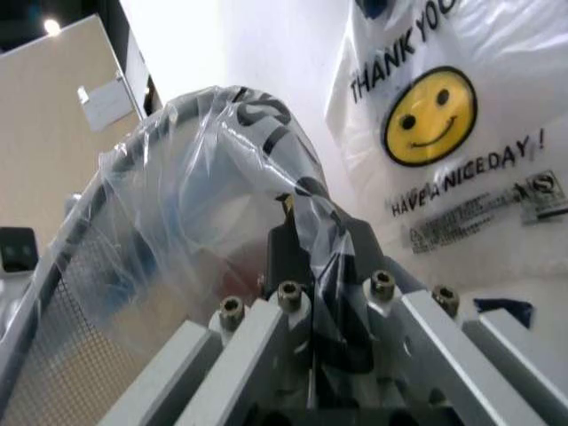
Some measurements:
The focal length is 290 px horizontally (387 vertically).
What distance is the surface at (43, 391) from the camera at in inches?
6.9 in.
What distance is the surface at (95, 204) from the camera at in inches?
7.3 in.
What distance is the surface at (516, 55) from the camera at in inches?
11.4 in.
